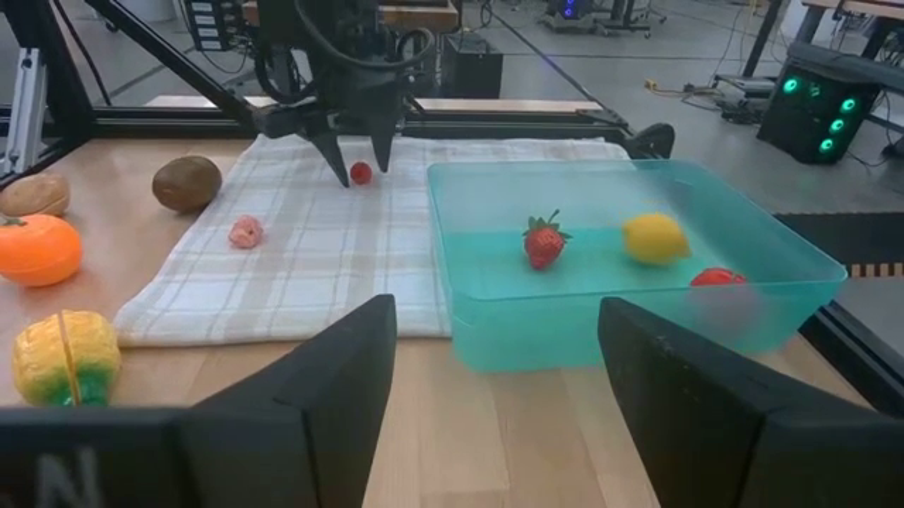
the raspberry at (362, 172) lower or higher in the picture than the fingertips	Higher.
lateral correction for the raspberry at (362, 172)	Left.
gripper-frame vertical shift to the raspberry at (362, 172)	Down by 0.040 m.
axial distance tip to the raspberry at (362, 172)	0.404 m.
